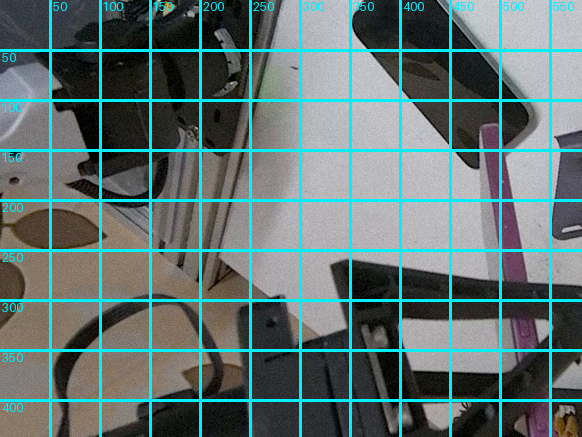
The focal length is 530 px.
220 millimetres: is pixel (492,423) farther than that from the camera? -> No
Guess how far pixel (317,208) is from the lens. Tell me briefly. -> 550 millimetres.
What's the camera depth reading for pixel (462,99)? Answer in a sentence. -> It's roughly 382 millimetres from the lens.
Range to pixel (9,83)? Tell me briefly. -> Depth: 412 millimetres.
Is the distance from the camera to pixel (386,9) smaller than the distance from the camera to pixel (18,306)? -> Yes
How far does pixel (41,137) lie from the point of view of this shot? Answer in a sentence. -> Its depth is about 411 millimetres.
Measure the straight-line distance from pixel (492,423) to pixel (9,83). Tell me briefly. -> Estimated: 377 millimetres.
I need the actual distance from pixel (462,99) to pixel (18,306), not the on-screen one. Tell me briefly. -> Best guess: 538 millimetres.
